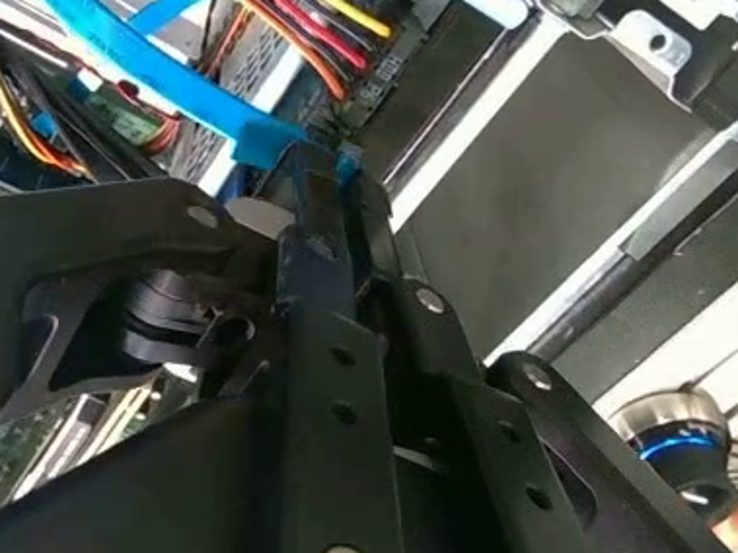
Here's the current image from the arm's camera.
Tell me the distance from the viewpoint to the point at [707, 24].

14.5 cm

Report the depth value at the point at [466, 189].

28.2 cm

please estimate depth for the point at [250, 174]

16.6 cm

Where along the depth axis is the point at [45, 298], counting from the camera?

8.5 cm

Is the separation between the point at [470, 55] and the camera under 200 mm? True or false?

True

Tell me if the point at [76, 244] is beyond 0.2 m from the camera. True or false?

False

